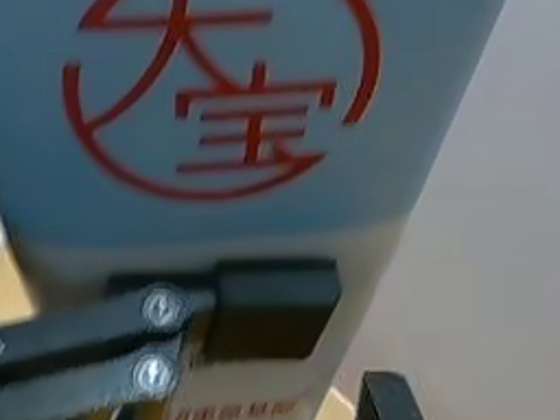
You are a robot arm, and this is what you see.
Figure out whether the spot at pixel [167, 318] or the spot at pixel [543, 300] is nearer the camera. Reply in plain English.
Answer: When the spot at pixel [543, 300] and the spot at pixel [167, 318] are compared by distance to the camera, the closer is the spot at pixel [167, 318].
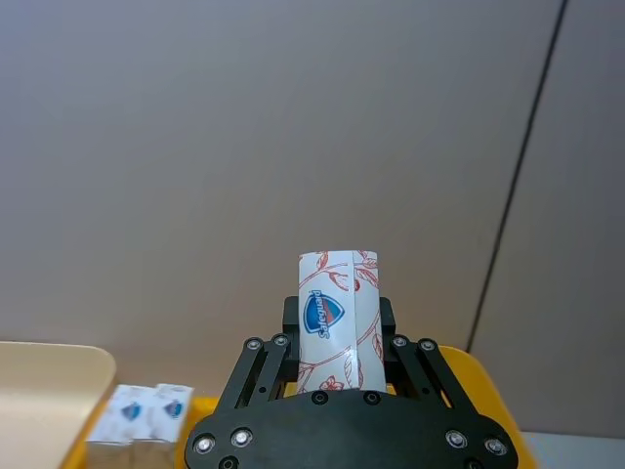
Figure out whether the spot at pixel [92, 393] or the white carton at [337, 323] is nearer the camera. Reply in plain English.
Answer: When the white carton at [337, 323] and the spot at pixel [92, 393] are compared by distance to the camera, the closer is the white carton at [337, 323].
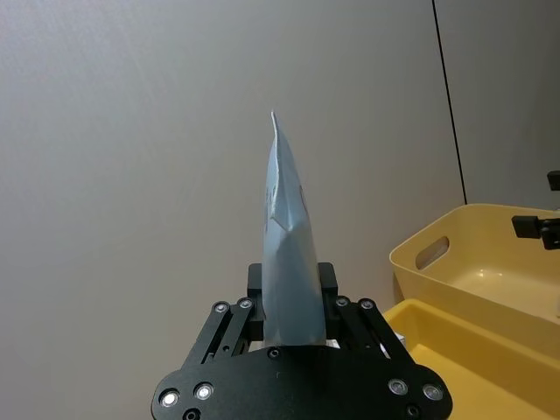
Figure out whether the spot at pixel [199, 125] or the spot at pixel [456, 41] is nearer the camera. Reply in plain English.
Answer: When the spot at pixel [456, 41] and the spot at pixel [199, 125] are compared by distance to the camera, the closer is the spot at pixel [199, 125].
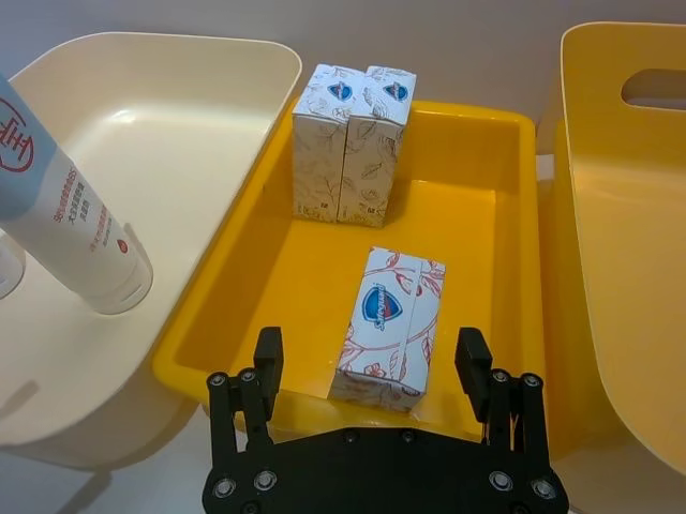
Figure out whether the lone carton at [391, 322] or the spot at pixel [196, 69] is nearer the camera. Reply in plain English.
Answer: When the spot at pixel [196, 69] and the lone carton at [391, 322] are compared by distance to the camera, the closer is the lone carton at [391, 322].
